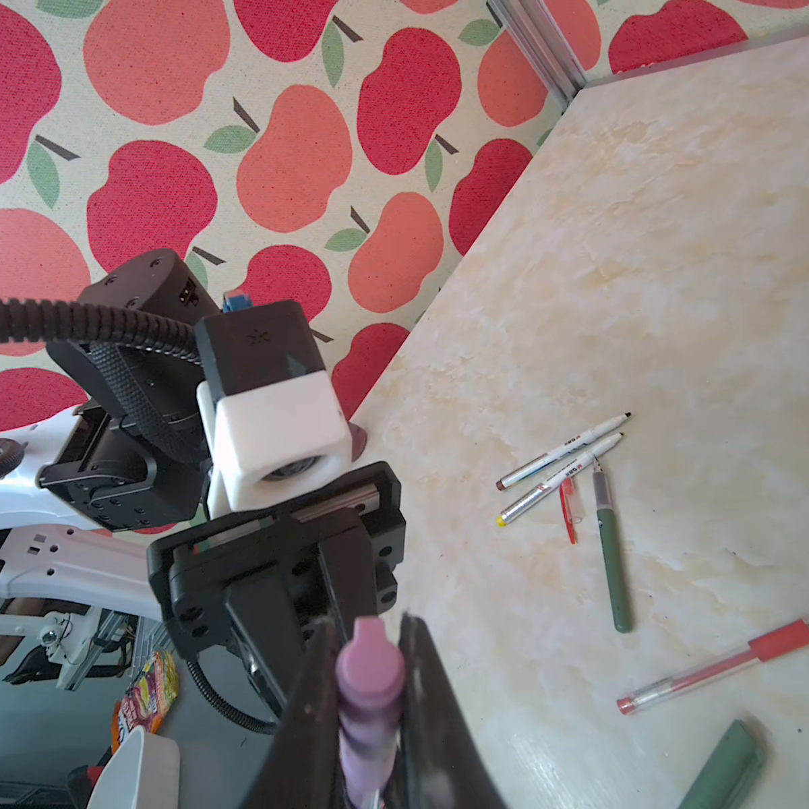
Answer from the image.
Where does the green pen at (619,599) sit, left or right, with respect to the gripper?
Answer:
right
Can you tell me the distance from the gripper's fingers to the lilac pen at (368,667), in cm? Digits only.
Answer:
2.2
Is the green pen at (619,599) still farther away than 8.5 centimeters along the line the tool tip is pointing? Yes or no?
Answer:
yes
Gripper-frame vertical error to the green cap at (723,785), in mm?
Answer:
down by 192
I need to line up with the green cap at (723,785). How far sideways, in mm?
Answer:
right by 186
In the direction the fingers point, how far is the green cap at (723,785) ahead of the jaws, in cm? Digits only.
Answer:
5.9
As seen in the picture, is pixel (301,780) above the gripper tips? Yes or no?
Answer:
no
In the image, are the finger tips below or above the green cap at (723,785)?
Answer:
above
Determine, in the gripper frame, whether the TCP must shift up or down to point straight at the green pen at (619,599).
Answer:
down
